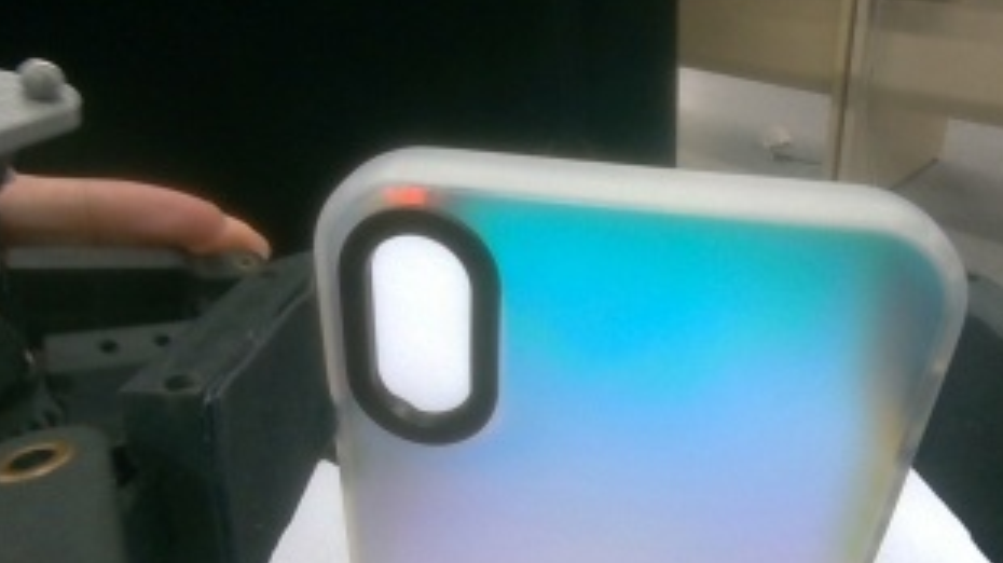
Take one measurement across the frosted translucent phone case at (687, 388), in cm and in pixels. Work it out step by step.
Actual size ≈ 6.8 cm
Edge pixels: (331, 388), (936, 388)
Size in the image = 936 − 331 = 605 px
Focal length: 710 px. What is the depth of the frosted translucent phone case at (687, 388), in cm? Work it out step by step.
Distance from the camera = focal length × actual size ÷ size in the image = 710 × 6.8 ÷ 605 = 8.0 cm
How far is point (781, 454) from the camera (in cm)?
8.1
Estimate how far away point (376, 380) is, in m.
0.081
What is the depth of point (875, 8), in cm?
151.2
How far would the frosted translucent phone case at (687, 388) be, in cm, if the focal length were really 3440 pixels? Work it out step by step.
Distance from the camera = focal length × actual size ÷ size in the image = 3440 × 6.8 ÷ 605 = 38.7 cm
